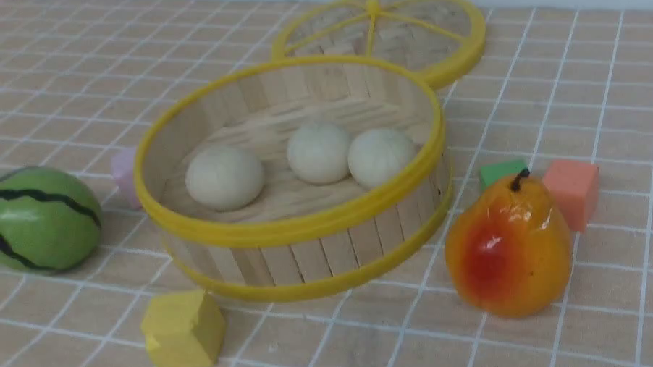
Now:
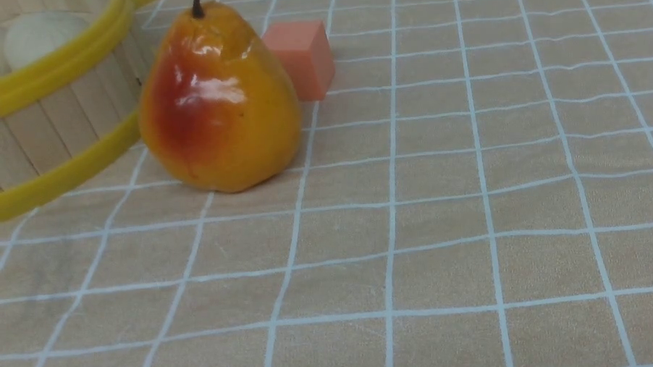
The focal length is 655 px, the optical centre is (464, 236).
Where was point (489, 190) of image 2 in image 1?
out of view
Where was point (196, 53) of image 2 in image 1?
[508, 220]
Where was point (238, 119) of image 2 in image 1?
[528, 276]
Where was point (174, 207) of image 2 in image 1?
[455, 319]
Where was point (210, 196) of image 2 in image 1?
[484, 315]
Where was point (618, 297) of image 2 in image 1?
out of view
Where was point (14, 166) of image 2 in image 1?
[344, 260]
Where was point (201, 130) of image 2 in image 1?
[496, 278]
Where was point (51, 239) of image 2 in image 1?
[361, 326]
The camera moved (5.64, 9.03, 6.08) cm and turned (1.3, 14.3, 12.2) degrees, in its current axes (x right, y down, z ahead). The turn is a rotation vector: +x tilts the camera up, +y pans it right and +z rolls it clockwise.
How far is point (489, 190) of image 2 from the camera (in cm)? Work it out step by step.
Match in image 1: out of view, so can't triangulate
Depth by eye ~ 34.3 cm
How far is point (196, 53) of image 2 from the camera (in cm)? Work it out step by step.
Match in image 1: (508, 220)
Lens distortion: small
Corrected for the turn = (508, 220) rotated by (-1.3, -14.3, -12.2) degrees = (341, 243)
Disparity in y = 243 - 53 = 190 px
Pixels from centre = 243 - 236 = 7 px
Depth = (focal length * move down - pixels from centre * move ahead) / disparity = (655 * 9.03 - 7 * 6.08) / 190 = (5914.65 - 42.56) / 190 = 5872.09 / 190 = 30.9 cm
